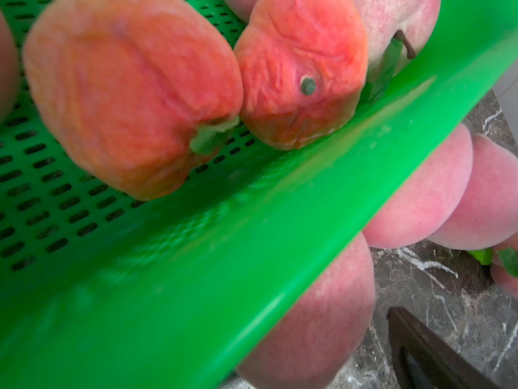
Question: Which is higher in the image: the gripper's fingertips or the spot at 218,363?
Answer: the gripper's fingertips

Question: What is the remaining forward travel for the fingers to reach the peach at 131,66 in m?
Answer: 0.005 m

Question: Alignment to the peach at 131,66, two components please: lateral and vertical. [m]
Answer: left 0.041 m; up 0.090 m

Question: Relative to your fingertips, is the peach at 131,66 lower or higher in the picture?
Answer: higher

